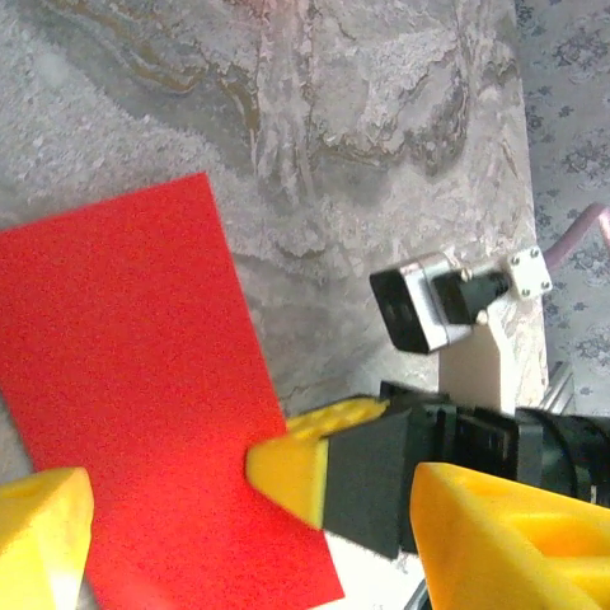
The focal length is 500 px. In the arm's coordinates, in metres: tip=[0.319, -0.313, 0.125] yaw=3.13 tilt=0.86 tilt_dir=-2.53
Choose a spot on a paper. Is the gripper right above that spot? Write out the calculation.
Paper: at (109, 369)
Going straight down, the gripper lands at: (35, 410)
Offset right in the picture ≈ 0.025 m
Offset up in the picture ≈ 0.012 m
Picture right, in the arm's axes = (cos(yaw), sin(yaw)) = (cos(3.13), sin(3.13)) = (-1.000, 0.012)
Picture up, in the arm's axes = (-sin(yaw), cos(yaw)) = (-0.012, -1.000)
Move = offset right × picture right + offset up × picture up = 0.025 × (-1.000, 0.012) + 0.012 × (-0.012, -1.000) = (-0.025, -0.012) m
New position = tip + move = (0.319, -0.313) + (-0.025, -0.012) = (0.294, -0.325) m
Length of the move = √((-0.025)² + (-0.012)²) = 0.028 m
Lined up (within 0.02 m)? 0.028 ≥ 0.02, so no
